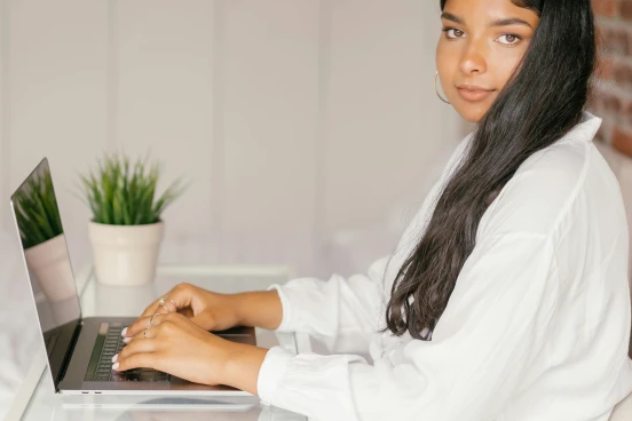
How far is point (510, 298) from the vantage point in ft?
4.48

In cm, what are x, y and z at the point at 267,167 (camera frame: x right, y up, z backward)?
(-18, 16, -395)

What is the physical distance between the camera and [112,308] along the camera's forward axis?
79.3 inches

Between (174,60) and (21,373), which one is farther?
(174,60)

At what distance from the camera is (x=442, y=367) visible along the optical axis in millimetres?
1367

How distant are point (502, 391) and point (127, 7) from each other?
2.72 meters

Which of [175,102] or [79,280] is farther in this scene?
[175,102]

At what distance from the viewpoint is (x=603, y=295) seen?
1505mm

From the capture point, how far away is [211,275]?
91.7 inches

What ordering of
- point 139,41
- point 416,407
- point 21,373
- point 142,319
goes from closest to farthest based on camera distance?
point 416,407
point 142,319
point 21,373
point 139,41

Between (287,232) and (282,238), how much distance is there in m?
0.65

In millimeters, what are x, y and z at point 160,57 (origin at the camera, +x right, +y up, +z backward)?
(-555, 547, -3826)

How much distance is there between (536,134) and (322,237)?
2.43 metres

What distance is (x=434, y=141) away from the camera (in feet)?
12.9

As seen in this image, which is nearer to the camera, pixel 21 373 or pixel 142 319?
pixel 142 319

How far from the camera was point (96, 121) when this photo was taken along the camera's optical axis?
3833mm

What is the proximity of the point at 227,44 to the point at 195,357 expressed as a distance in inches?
98.4

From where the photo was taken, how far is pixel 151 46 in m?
3.82

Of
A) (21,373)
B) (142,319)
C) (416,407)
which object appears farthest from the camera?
(21,373)

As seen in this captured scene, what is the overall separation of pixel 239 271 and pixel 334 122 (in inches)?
65.6

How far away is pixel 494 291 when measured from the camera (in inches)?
53.8

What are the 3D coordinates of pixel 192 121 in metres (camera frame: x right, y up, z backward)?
(-0.45, 0.32, -3.88)

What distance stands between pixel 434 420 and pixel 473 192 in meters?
0.36
